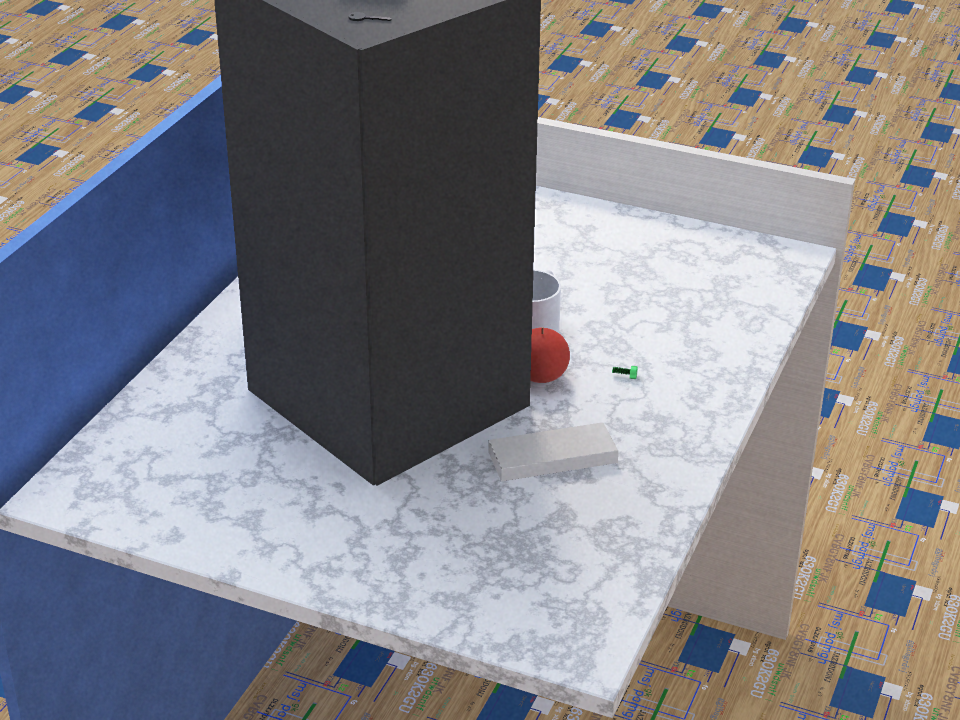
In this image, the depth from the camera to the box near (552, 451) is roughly 227 cm.
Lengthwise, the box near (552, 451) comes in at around 16 cm.
